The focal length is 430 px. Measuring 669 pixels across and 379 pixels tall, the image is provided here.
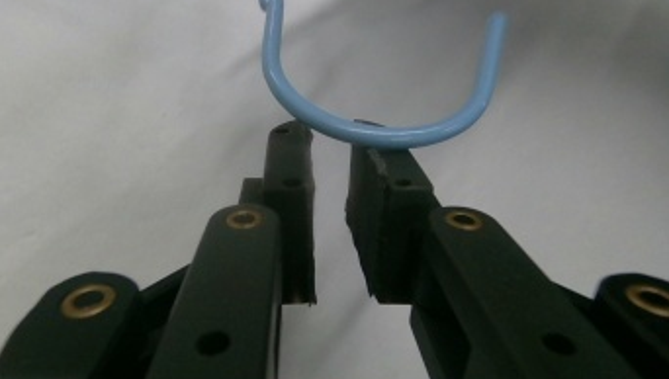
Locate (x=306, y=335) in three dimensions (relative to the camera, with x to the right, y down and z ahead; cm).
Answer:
(-0.9, 4.4, 12.8)

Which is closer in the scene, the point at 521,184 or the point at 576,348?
the point at 576,348

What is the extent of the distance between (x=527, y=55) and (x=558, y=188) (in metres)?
0.070

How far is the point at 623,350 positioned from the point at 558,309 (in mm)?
13

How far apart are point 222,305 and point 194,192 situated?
83 millimetres

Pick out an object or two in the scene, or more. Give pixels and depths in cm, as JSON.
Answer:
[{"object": "hook", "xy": [384, 137], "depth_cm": 10.2}]

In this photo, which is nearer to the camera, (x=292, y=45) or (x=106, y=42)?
(x=106, y=42)

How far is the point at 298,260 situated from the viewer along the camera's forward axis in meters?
0.088

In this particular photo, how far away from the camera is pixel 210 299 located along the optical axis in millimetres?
60

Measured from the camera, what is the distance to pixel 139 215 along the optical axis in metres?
0.127

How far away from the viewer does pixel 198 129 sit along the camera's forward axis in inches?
5.70

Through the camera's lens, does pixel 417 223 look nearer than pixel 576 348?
No

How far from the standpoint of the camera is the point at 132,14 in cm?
15.5

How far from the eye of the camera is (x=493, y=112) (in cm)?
18.9

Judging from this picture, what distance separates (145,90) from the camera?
0.145 m

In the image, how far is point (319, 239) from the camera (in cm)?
14.2

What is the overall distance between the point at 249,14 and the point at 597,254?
6.67 inches

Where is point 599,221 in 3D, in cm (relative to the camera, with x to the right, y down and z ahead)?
(10.9, 1.3, 18.2)
